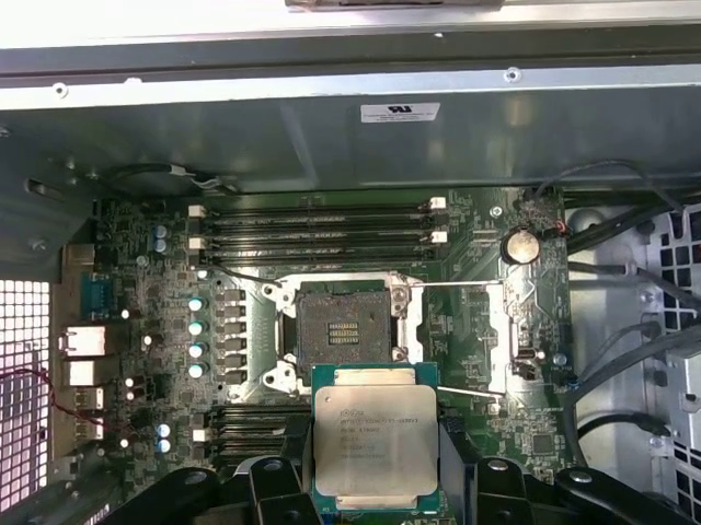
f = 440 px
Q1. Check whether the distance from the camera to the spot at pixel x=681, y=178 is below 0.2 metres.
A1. no

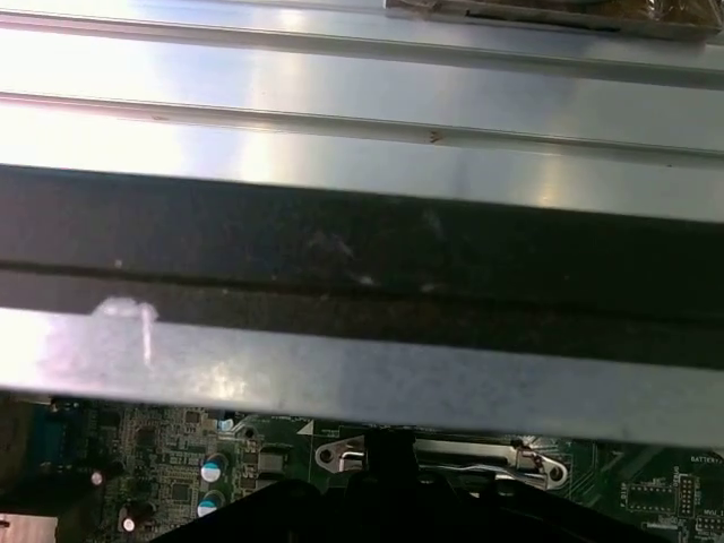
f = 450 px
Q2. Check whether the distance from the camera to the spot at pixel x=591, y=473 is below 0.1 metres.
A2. no

